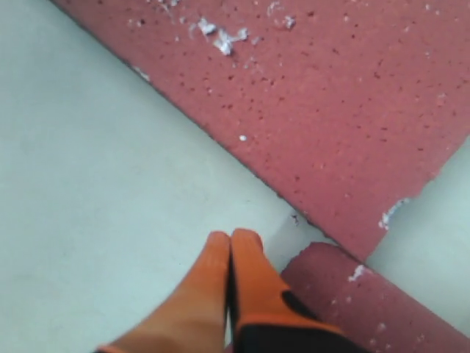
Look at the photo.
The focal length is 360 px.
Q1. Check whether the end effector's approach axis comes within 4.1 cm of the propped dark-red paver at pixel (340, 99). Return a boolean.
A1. False

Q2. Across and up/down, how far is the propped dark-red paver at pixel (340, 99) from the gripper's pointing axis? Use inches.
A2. 1.6 in to the right; 1.8 in up.

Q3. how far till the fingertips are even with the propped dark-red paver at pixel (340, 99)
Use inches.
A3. 1.5 in.

